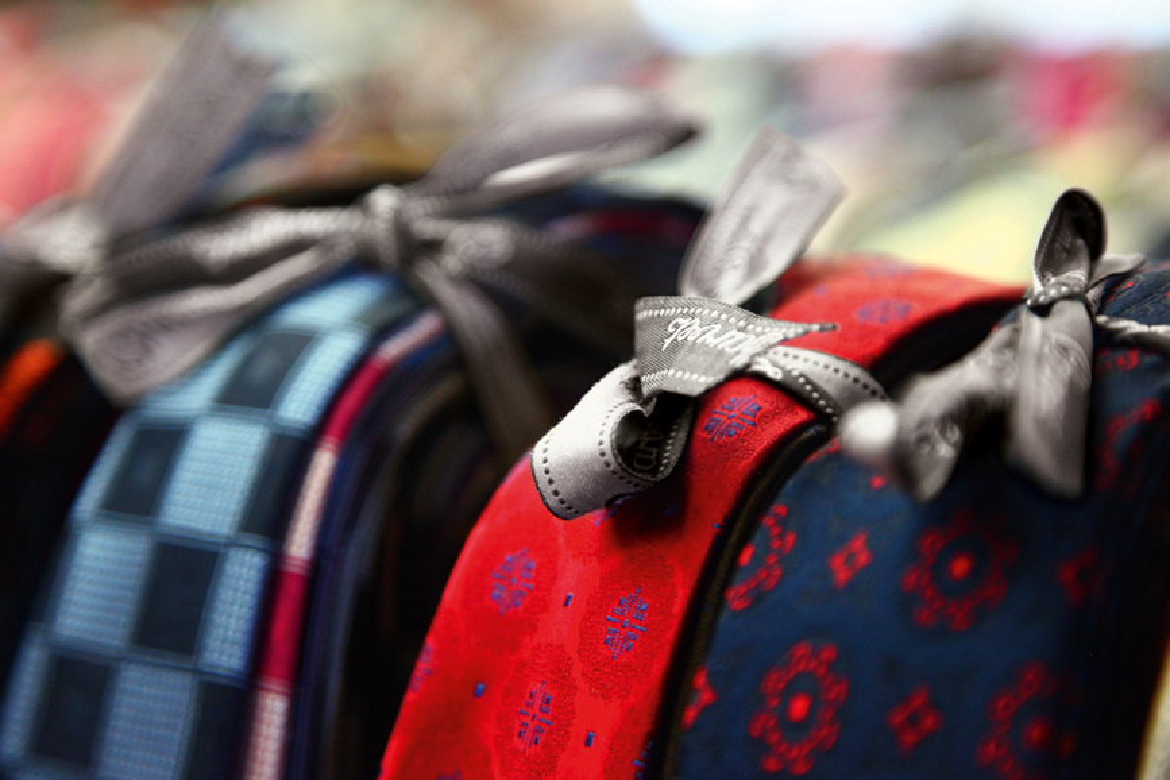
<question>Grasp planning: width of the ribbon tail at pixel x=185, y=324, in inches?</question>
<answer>0.9 in.</answer>
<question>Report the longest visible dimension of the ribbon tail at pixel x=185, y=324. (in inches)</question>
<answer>3.8 in.</answer>
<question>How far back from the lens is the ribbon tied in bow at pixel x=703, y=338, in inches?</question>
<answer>16.8 in.</answer>
